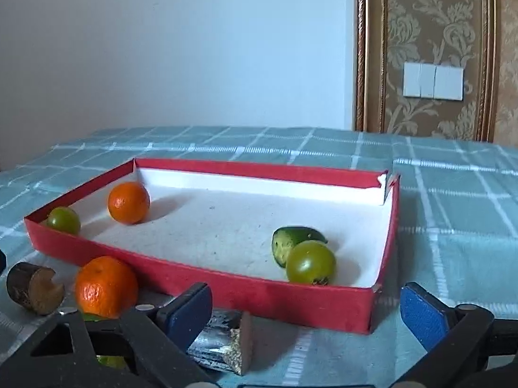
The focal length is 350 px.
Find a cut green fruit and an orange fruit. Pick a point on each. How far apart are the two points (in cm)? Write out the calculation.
Cut green fruit: at (287, 237), depth ≈ 25.2 cm
Orange fruit: at (106, 288), depth ≈ 18.9 cm
Difference in the image plane ≈ 11.3 cm
Depth difference = 25.2 - 18.9 = 6.3 cm
Straight-line distance = √(difference in the image plane² + depth difference²) = √(11.3² + 6.3²) = 12.9 cm
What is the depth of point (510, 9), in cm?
81.3
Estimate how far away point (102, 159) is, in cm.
53.1
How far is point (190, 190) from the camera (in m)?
0.393
